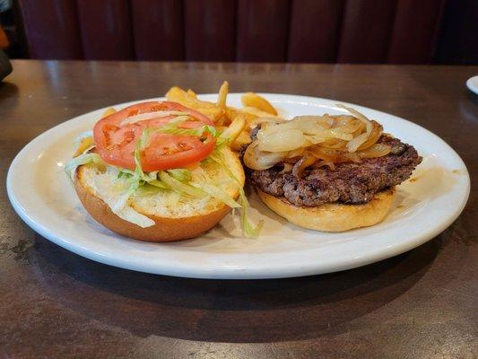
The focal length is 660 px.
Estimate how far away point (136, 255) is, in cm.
37.6
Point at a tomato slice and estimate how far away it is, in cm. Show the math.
Position in the image: (158, 144)
Opposite edges: (93, 135), (214, 139)
Size in the image = sqrt((214 - 93)^2 + (139 - 135)^2) = 121 px
True size: about 7.9 cm
Depth = focal length * true size / size in the image = 660 * 7.9 / 121 = 43.1 cm
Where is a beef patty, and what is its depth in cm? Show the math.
Position in the image: (340, 178)
Opposite edges: (259, 188), (421, 160)
Size in the image = sqrt((421 - 259)^2 + (188 - 160)^2) = 164 px
True size: about 10.7 cm
Depth = focal length * true size / size in the image = 660 * 10.7 / 164 = 43.1 cm
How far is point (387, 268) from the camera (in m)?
0.40
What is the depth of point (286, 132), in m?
0.44
